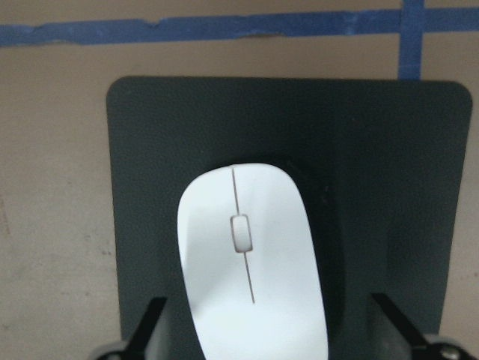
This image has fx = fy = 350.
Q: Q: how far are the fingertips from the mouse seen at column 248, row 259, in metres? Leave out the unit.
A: 0.029
